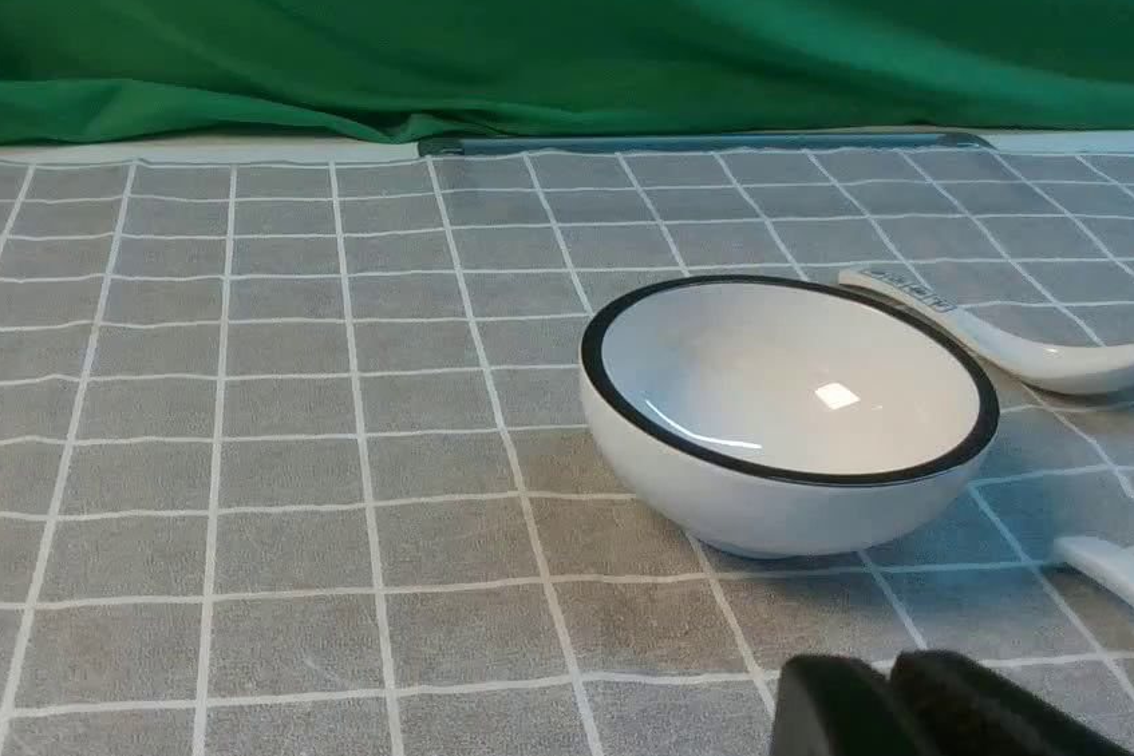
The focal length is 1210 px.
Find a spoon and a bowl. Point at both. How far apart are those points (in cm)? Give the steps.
Spoon: pixel (1075, 371), depth: about 42.1 cm
Bowl: pixel (790, 411), depth: about 38.2 cm
Difference in the image plane: about 11.2 cm
Depth difference = 42.1 - 38.2 = 3.9 cm
Straight-line distance = sqrt(difference in the image plane^2 + depth difference^2) = sqrt(11.2^2 + 3.9^2) = 11.9 cm
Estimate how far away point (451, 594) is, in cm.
34.3
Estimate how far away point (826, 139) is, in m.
0.625
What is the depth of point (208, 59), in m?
0.602
